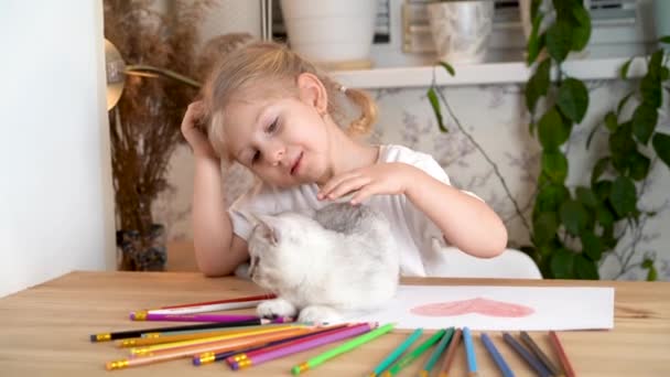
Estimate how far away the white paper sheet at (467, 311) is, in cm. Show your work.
Edges: (350, 319), (613, 319)
Real size across the view ≈ 29.5 cm
Apparent size = 613 - 350 = 263 px
Focal length ≈ 1480 px
Depth = focal length · real size / apparent size = 1480 · 29.5 / 263 = 166.0 cm
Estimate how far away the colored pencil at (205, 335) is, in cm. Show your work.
Edges: (118, 342), (293, 325)
Real size across the view ≈ 18.3 cm
Apparent size = √((293 - 118)² + (342 - 325)²) = 176 px
Depth = focal length · real size / apparent size = 1480 · 18.3 / 176 = 153.9 cm
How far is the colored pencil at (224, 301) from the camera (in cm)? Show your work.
Edges: (159, 308), (274, 295)
Real size across the view ≈ 13.6 cm
Apparent size = √((274 - 159)² + (308 - 295)²) = 116 px
Depth = focal length · real size / apparent size = 1480 · 13.6 / 116 = 173.5 cm
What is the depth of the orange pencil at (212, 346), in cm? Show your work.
Edges: (105, 363), (318, 327)
Real size across the view ≈ 21.9 cm
Apparent size = √((318 - 105)² + (363 - 327)²) = 216 px
Depth = focal length · real size / apparent size = 1480 · 21.9 / 216 = 150.1 cm
